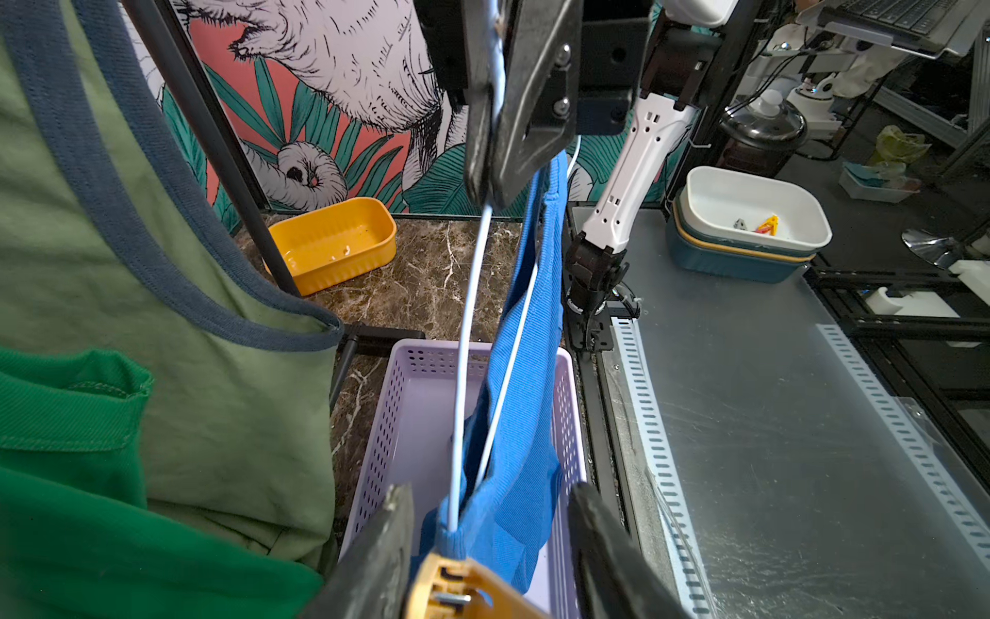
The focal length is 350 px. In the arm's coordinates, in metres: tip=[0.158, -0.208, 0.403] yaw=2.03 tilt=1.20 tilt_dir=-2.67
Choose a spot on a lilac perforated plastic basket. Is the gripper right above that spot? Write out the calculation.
Lilac perforated plastic basket: pixel (407, 454)
Going straight down, the gripper lands at: (495, 601)
Error right in the image ≈ -0.121 m
Error up in the image ≈ 0.149 m
Image right, in the arm's axes = (cos(yaw), sin(yaw)) = (cos(2.03), sin(2.03)) = (-0.443, 0.896)
Image up, in the arm's axes = (-sin(yaw), cos(yaw)) = (-0.896, -0.443)
Move = error right × image right + error up × image up = -0.121 × (-0.443, 0.896) + 0.149 × (-0.896, -0.443) = (-0.080, -0.174) m
New position = tip + move = (0.158, -0.208) + (-0.080, -0.174) = (0.078, -0.382) m
Length of the move = √((-0.080)² + (-0.174)²) = 0.192 m
Lined up (within 0.02 m)? 0.192 ≥ 0.02, so no
